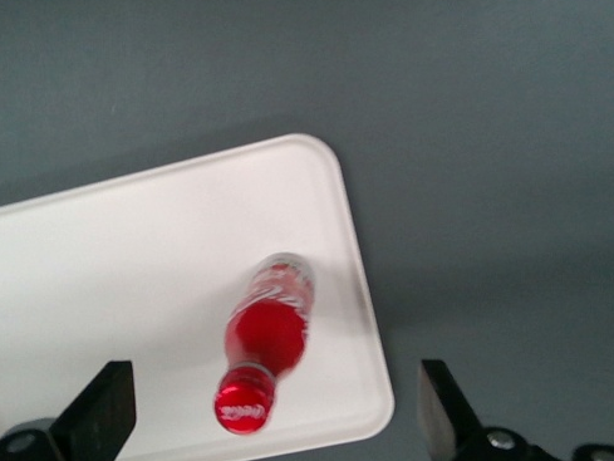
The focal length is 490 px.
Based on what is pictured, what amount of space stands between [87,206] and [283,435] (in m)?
0.259

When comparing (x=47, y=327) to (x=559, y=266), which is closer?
(x=559, y=266)

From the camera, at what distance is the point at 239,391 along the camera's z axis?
223 mm

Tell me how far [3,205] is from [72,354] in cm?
14.1

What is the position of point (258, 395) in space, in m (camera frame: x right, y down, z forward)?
(-0.022, 0.074, 0.223)

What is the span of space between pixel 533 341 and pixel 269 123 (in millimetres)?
283

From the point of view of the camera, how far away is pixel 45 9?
0.365m

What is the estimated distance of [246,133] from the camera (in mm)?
382

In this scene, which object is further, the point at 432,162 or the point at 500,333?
the point at 500,333

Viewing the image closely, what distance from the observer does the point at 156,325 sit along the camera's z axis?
41.8 cm

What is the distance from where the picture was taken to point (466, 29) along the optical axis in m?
0.359

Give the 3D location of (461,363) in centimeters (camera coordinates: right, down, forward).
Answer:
(13.1, 11.2, 41.7)

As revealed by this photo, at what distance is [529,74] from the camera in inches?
14.35

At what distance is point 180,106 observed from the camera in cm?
37.8

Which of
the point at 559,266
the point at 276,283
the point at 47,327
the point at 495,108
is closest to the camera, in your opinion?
the point at 276,283

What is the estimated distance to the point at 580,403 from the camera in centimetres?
42.1

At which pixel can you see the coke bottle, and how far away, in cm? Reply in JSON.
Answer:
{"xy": [260, 343], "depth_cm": 26.3}

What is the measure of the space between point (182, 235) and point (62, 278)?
0.113 m
